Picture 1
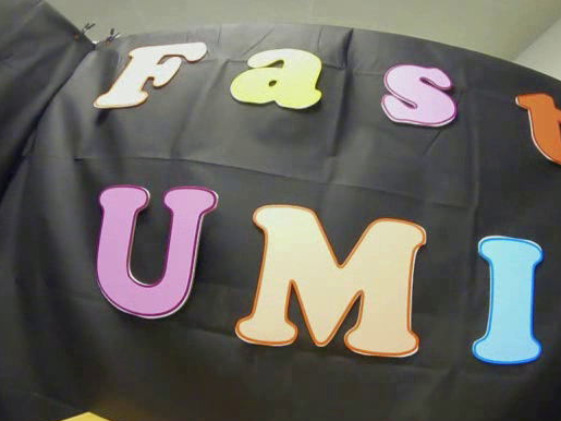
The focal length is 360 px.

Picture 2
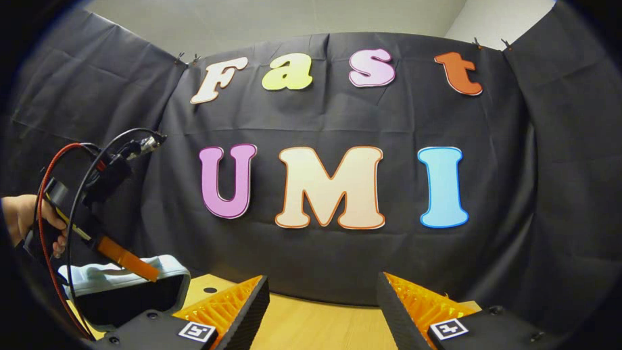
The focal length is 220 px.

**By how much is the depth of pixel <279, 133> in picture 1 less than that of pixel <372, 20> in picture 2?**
886 mm

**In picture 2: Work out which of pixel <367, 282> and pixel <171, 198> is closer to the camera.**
pixel <367, 282>

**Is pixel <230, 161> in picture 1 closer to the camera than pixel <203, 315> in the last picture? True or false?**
false

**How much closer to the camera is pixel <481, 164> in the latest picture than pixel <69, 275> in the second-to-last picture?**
127 mm

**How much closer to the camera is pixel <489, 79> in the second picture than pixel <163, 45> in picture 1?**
393 mm

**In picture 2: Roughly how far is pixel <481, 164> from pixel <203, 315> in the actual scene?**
827 mm

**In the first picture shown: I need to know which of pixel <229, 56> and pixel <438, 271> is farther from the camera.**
pixel <229, 56>

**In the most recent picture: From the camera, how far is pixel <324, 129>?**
770 mm

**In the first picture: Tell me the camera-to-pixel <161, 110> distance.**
854 mm

